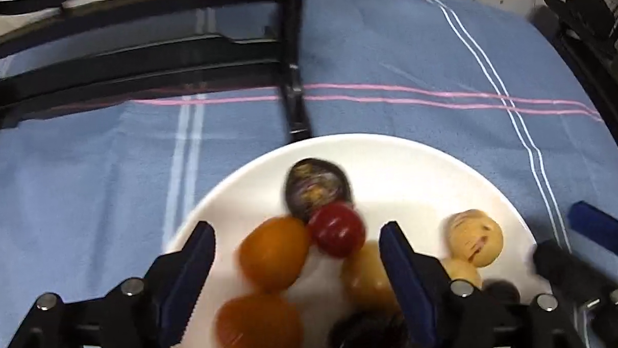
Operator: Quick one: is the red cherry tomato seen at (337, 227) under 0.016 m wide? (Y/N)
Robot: N
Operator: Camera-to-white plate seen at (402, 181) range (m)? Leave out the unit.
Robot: 0.208
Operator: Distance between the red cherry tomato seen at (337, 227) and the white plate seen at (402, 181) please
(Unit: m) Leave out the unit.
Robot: 0.071
